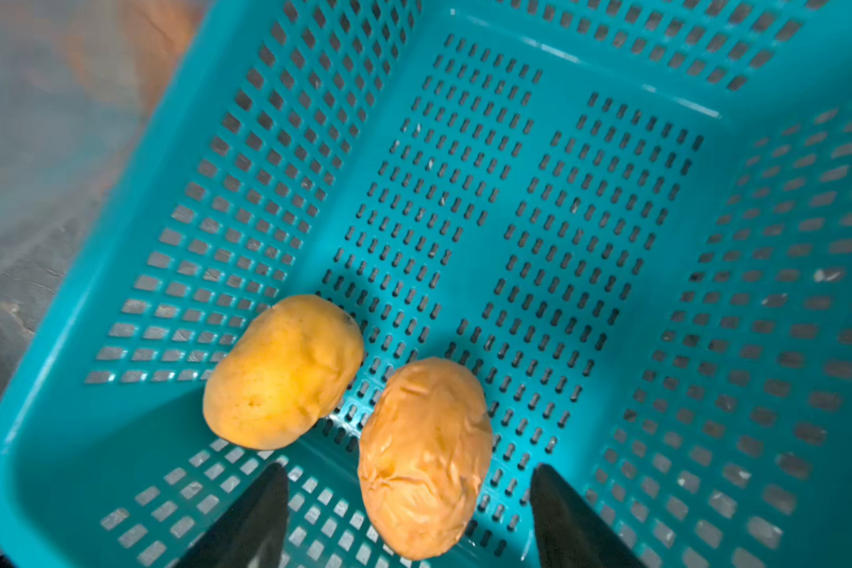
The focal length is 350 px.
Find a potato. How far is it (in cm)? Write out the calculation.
Position in the image: (288, 369)
Edges: (239, 340), (330, 412)
Span in pixels = √((330 − 239)² + (412 − 340)²) = 116 px
Actual span ≈ 5.8 cm
Distance = focal length × actual span ÷ span in pixels = 350 × 5.8 ÷ 116 = 17.5 cm
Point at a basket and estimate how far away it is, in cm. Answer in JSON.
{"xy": [596, 179], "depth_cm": 20.4}
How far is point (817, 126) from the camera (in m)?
0.155
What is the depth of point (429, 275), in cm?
21.4
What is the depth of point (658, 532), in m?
0.141
